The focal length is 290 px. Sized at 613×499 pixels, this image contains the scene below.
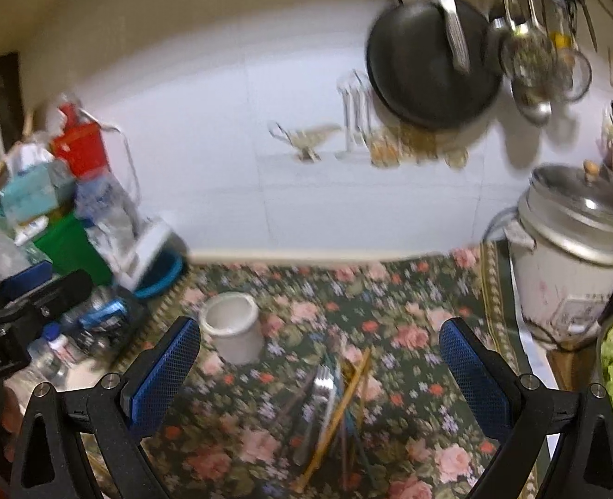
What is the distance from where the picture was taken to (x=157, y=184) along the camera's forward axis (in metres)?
0.608

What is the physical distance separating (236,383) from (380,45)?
566mm

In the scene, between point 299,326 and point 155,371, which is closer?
point 155,371

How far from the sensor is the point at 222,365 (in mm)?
452

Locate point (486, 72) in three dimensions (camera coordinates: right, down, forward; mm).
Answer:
(276, -272, 313)

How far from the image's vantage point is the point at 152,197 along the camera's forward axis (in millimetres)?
631

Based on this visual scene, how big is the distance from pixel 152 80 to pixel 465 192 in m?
0.693

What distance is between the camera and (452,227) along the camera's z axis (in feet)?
1.773

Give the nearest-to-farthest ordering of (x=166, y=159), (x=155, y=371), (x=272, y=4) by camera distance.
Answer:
(x=155, y=371) < (x=272, y=4) < (x=166, y=159)

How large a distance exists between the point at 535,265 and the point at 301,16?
573 mm

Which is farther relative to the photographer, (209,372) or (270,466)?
(209,372)

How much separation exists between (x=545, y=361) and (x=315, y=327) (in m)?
0.440

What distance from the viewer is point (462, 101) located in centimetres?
35.3

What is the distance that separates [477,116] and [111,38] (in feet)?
2.606

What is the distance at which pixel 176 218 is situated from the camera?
65.3 centimetres

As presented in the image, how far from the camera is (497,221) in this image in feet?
1.673

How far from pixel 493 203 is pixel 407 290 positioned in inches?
10.25

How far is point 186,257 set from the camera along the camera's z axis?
0.701m

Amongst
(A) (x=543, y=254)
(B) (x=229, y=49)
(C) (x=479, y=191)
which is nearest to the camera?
(A) (x=543, y=254)

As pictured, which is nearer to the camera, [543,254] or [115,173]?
[543,254]

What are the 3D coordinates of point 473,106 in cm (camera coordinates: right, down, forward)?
(26.5, -22.7, 35.7)

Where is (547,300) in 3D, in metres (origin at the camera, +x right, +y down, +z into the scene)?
(0.390, 0.087, 0.336)

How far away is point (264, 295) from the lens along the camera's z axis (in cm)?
60.1
